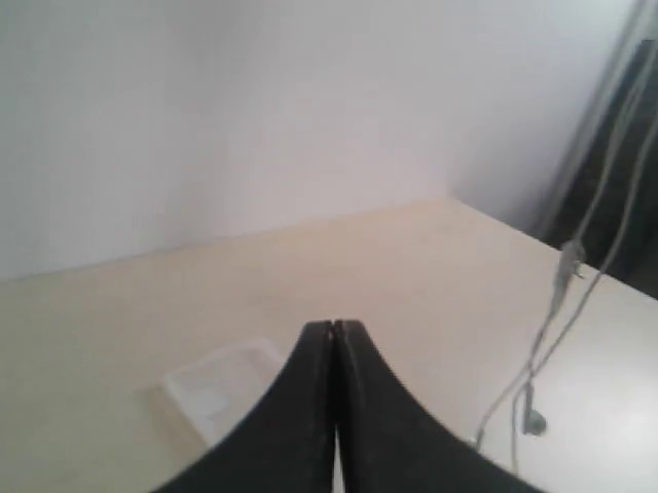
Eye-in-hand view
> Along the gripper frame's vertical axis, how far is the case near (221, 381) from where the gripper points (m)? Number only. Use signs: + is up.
-0.247
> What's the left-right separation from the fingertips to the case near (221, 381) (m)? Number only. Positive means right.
-0.105
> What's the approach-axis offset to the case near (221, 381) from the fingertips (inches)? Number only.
12.2
